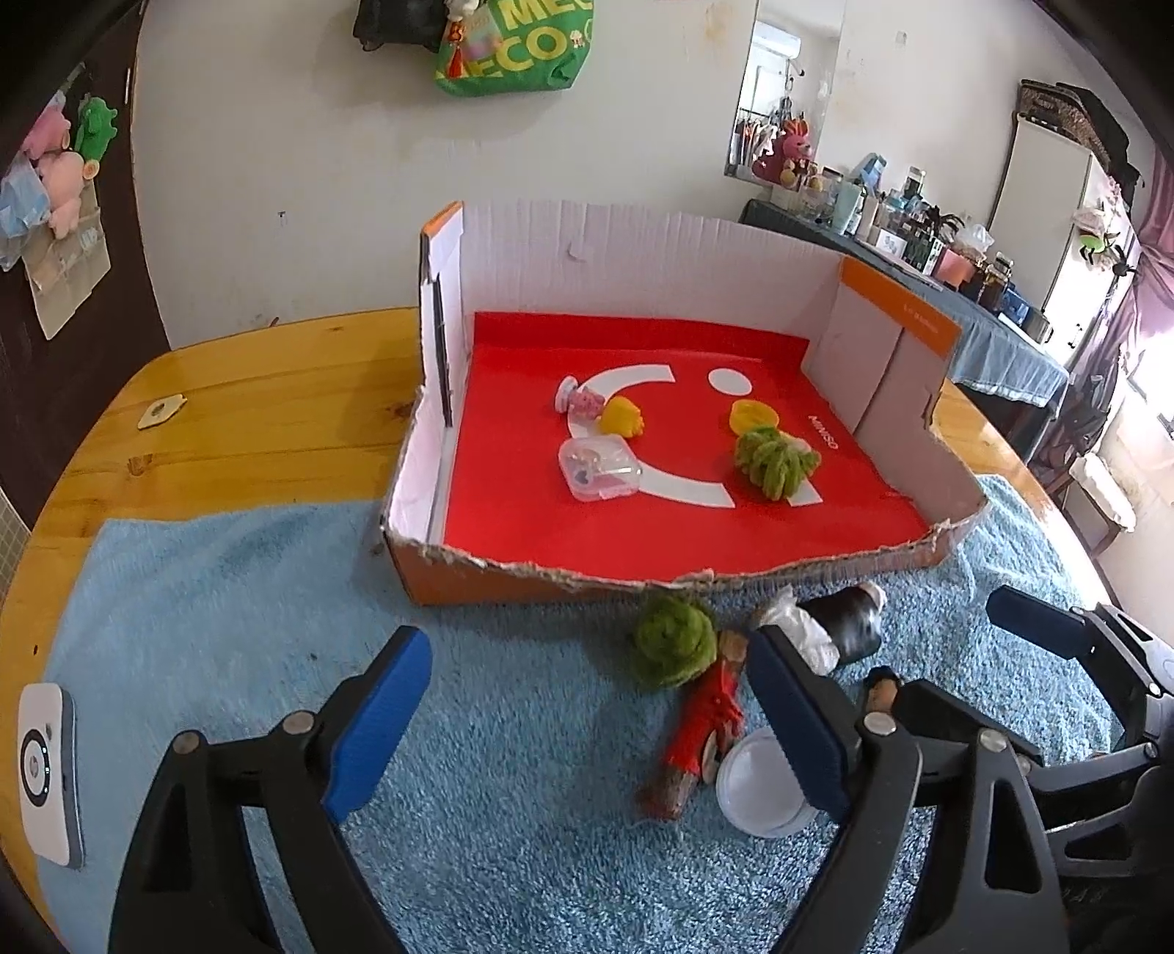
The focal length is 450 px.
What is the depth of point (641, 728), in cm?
14.3
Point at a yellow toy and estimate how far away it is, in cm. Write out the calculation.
Location: (622, 419)
Endpoints: (600, 412), (643, 420)
Apparent size = √((643 - 600)² + (420 - 412)²) = 44 px
Actual size ≈ 2.3 cm
Depth = focal length × actual size / apparent size = 450 × 2.3 / 44 = 23.5 cm
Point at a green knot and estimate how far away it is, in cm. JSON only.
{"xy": [775, 459], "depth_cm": 20.6}
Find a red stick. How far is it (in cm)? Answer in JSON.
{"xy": [705, 723], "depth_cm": 13.4}
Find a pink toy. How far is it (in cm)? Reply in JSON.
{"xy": [580, 401], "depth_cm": 24.0}
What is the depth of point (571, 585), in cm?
13.1
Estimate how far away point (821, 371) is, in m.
0.31
